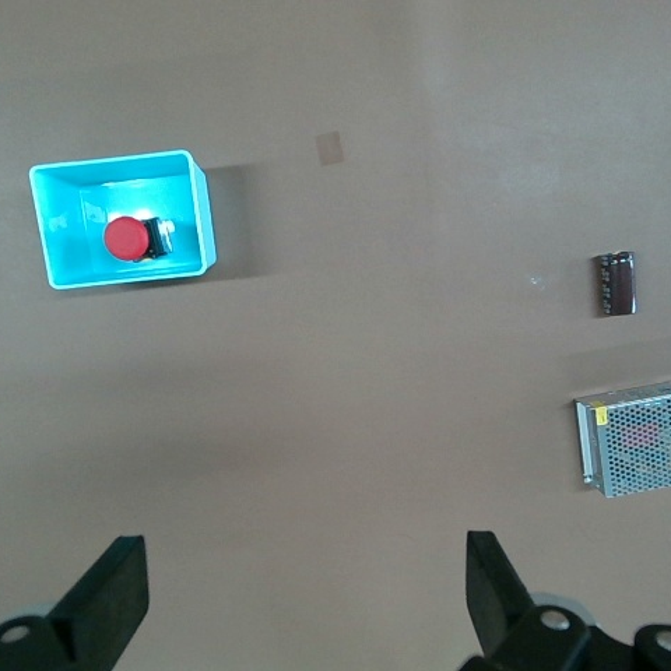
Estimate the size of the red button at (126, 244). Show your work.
Actual size ≈ 3.7 cm
Endpoints: (126, 217), (126, 260)
Size in pixels = 260 − 217 = 43 px
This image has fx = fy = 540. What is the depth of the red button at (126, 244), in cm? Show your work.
Depth = focal length × actual size / size in pixels = 540 × 3.7 / 43 = 46.5 cm
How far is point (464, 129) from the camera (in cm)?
53.0
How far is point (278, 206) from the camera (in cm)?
54.2
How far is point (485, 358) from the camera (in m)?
0.568
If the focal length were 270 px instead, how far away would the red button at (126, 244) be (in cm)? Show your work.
Depth = focal length × actual size / size in pixels = 270 × 3.7 / 43 = 23.2 cm
